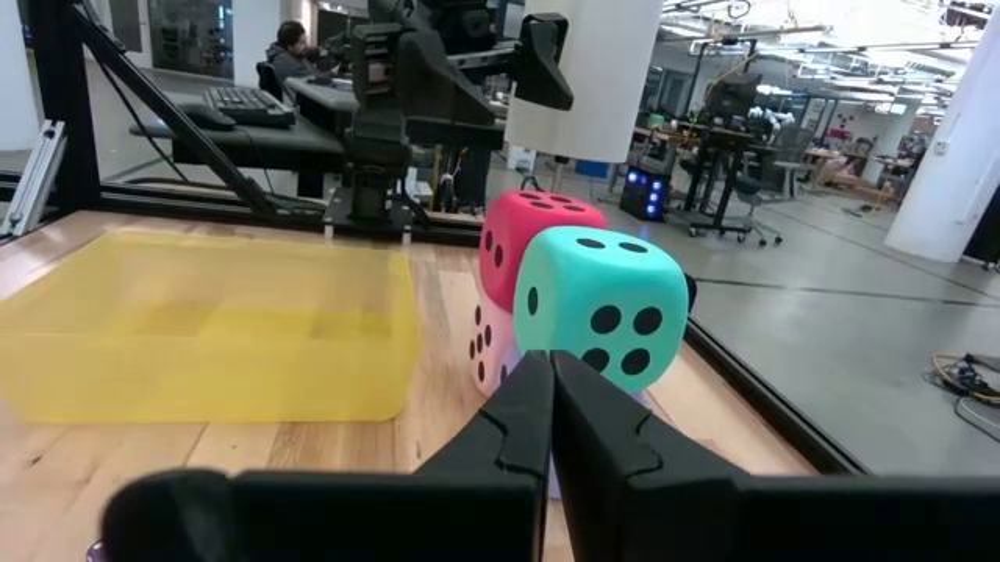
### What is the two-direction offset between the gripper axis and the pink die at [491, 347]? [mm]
19 millimeters left and 123 millimeters down.

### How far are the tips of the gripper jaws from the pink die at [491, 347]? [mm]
272 millimeters.

